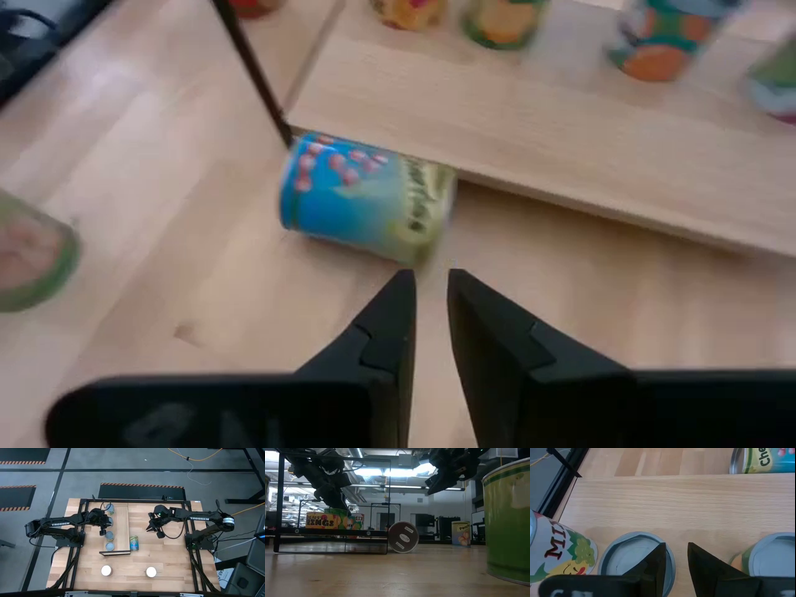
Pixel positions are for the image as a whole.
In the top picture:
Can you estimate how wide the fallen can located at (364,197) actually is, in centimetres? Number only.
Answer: 6.3
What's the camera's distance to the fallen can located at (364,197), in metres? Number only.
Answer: 0.236
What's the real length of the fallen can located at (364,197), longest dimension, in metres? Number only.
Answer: 0.099
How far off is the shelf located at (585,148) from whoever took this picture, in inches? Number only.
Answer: 11.0
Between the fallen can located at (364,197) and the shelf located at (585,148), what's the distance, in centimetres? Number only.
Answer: 15.8
